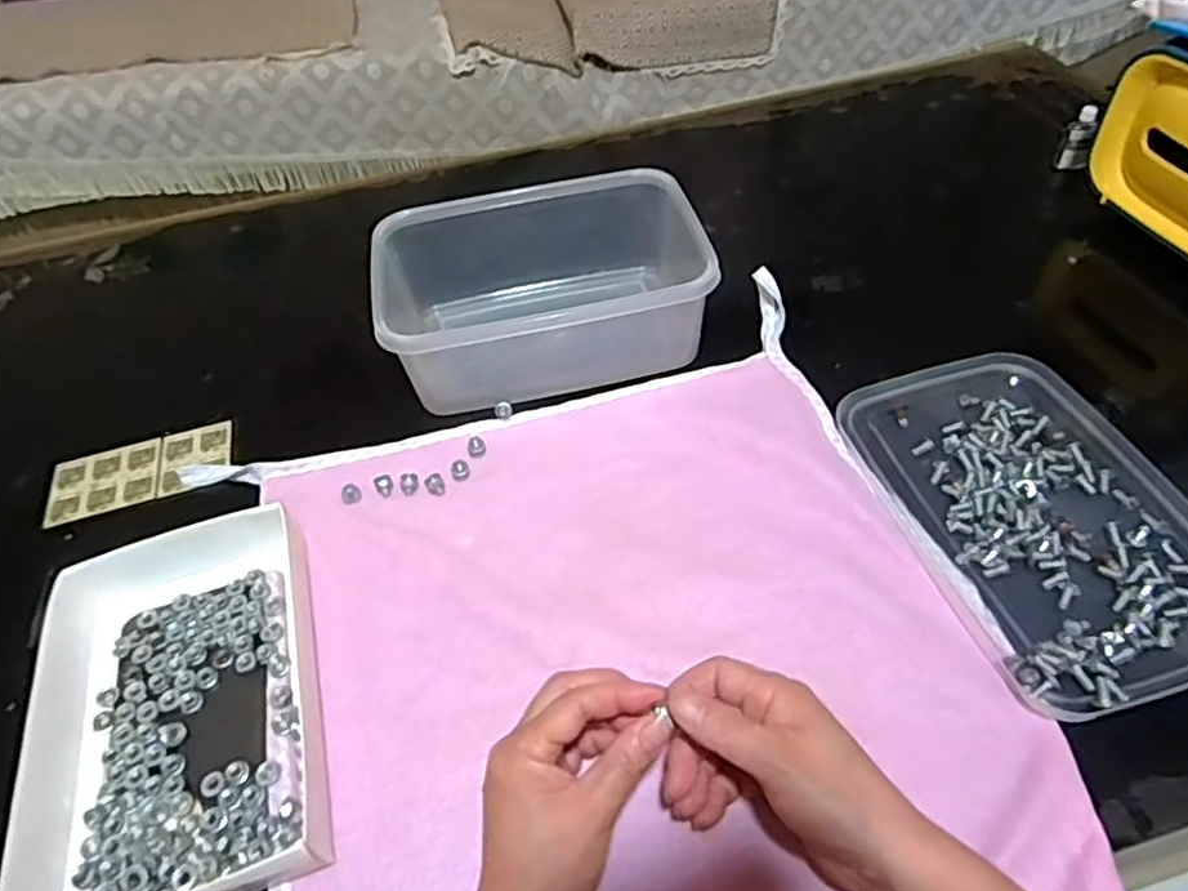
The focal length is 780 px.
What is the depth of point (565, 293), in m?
0.556
